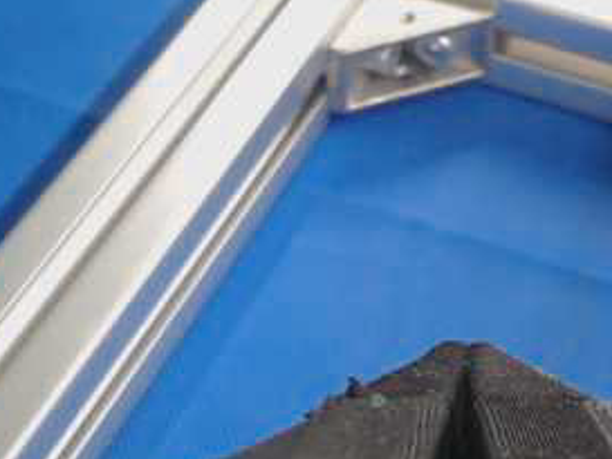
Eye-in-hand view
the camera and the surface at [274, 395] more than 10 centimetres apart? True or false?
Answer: true
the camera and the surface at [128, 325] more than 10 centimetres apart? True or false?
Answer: true
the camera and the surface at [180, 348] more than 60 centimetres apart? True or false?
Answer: false
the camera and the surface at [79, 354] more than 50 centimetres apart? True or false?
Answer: false
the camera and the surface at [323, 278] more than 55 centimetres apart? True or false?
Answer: false
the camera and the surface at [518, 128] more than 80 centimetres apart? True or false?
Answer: false
